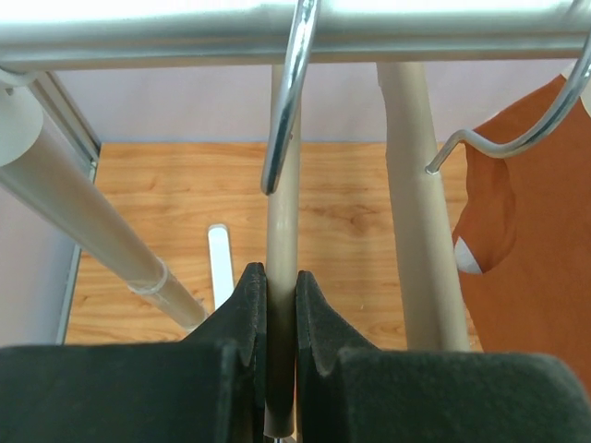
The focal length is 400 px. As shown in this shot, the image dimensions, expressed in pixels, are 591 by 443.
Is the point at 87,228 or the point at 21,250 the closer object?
the point at 87,228

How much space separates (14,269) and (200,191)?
279mm

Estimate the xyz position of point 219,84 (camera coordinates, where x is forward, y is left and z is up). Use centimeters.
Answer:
(57.7, 11.1, 19.9)

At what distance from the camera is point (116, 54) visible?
70 mm

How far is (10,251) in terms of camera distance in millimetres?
484

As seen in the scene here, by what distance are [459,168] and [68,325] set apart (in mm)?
670

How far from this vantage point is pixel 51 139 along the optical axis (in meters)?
0.111

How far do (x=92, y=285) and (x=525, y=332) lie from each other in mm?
551

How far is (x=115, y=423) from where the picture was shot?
0.030 m

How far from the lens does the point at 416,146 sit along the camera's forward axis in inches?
5.71

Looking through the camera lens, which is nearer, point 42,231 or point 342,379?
point 342,379

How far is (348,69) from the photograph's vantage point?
562 mm

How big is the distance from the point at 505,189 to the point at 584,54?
0.352m

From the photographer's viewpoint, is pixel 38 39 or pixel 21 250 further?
pixel 21 250

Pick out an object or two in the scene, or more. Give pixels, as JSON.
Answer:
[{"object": "empty hanger", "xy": [283, 212]}]

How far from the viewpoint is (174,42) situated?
0.225 ft

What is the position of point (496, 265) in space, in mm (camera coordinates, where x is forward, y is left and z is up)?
(397, -200, -44)

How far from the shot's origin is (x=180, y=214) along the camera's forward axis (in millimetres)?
635
